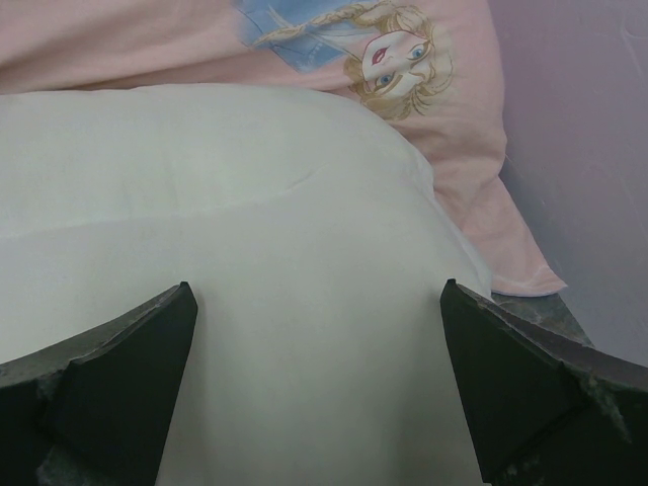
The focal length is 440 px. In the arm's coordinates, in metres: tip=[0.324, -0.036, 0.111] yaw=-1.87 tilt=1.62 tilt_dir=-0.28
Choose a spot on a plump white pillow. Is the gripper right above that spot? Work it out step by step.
Plump white pillow: at (83, 197)
Where the gripper would land: (311, 310)
Gap right in the image ≈ -0.092 m
Gap up in the image ≈ 0.040 m
Image right, in the arm's axes = (cos(yaw), sin(yaw)) = (cos(-1.87), sin(-1.87)) = (-0.295, -0.956)
Image up, in the arm's axes = (-sin(yaw), cos(yaw)) = (0.956, -0.295)
Move = gap right × image right + gap up × image up = -0.092 × (-0.295, -0.956) + 0.040 × (0.956, -0.295) = (0.065, 0.076) m
New position = tip + move = (0.324, -0.036) + (0.065, 0.076) = (0.389, 0.040) m
Length of the move = √(0.065² + 0.076²) = 0.100 m
Lined up (within 0.02 m)? 0.100 ≥ 0.02, so no
